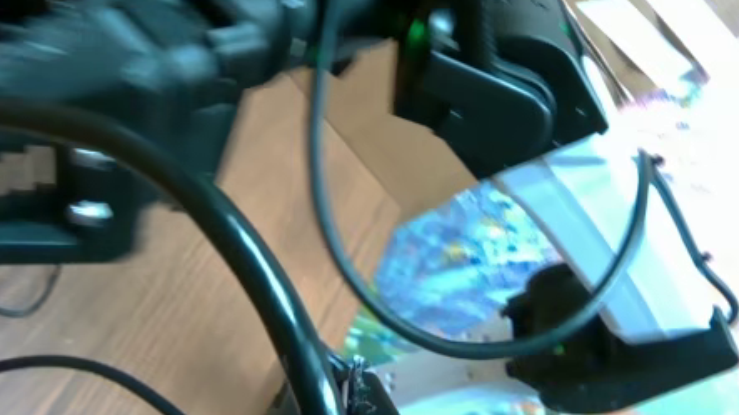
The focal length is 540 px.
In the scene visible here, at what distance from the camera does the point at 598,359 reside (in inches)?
13.72

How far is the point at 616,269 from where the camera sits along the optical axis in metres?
0.27

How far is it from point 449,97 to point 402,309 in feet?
3.58

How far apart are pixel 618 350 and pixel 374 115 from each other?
0.71 m

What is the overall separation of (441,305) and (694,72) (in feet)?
2.17

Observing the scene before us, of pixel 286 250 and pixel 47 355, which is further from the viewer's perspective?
pixel 286 250

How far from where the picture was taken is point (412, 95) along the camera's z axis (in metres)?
0.20

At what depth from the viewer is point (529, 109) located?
0.635ft

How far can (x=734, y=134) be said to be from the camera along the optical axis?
2.749 feet

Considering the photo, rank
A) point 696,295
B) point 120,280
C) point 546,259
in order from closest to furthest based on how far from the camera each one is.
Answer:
point 696,295 → point 120,280 → point 546,259

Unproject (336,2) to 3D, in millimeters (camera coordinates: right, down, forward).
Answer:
(-11, -67, 176)

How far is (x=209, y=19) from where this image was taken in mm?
131

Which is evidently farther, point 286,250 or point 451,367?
point 286,250

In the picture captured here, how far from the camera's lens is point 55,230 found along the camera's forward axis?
0.405 ft

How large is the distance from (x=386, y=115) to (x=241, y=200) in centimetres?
34.5

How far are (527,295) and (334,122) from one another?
2.241 feet

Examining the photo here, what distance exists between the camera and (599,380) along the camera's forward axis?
34.6 cm

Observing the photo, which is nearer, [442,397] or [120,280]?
[442,397]

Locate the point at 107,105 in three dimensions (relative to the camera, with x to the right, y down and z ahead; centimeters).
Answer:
(-5.1, -2.0, 10.3)

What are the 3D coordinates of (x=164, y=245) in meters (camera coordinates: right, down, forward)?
(-0.246, 0.046, 0.640)

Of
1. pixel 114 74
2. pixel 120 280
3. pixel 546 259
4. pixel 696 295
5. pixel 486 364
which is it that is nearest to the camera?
pixel 114 74

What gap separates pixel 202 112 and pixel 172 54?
0.02 m

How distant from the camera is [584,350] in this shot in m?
0.35
